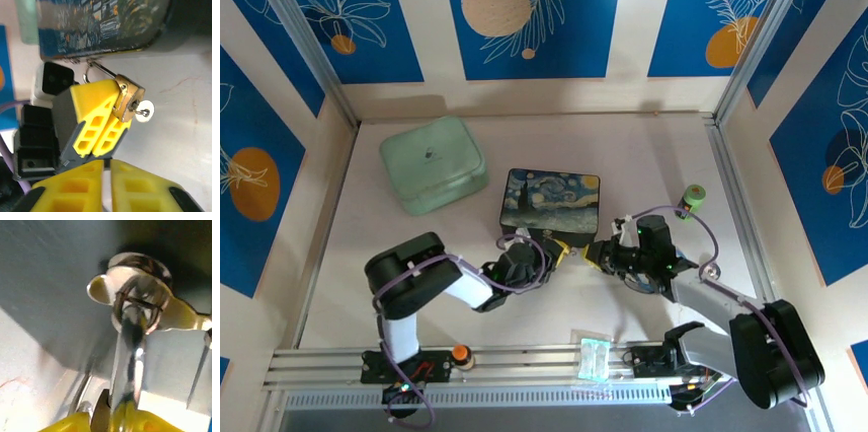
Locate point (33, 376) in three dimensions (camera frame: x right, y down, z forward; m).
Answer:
(-0.034, 0.024, 0.143)

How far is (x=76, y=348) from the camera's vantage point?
5.21 inches

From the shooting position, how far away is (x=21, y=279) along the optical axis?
84 millimetres

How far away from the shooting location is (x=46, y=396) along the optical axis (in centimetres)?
16.2

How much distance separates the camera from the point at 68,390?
190mm

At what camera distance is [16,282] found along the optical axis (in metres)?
0.086

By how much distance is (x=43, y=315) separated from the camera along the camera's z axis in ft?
0.344

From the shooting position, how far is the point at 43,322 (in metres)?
0.112

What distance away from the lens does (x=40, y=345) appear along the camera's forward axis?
0.142 metres

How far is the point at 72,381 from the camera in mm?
192
